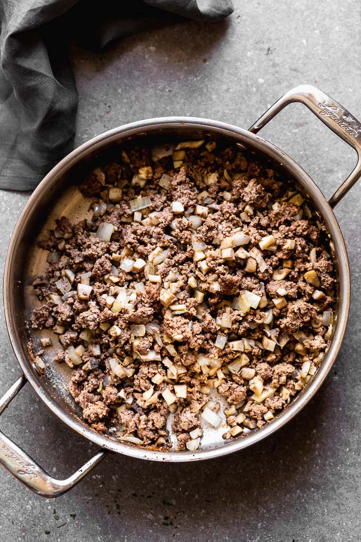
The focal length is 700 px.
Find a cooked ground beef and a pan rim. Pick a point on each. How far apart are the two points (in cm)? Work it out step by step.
Cooked ground beef: pixel (189, 295), depth ≈ 62.5 cm
Pan rim: pixel (284, 165), depth ≈ 59.9 cm
Difference across the image ≈ 13.9 cm
Depth difference = 62.5 - 59.9 = 2.6 cm
Distance = √(difference across the image² + depth difference²) = √(13.9² + 2.6²) = 14.1 cm
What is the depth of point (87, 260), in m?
0.640
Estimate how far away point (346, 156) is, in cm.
65.7
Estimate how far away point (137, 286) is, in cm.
62.9
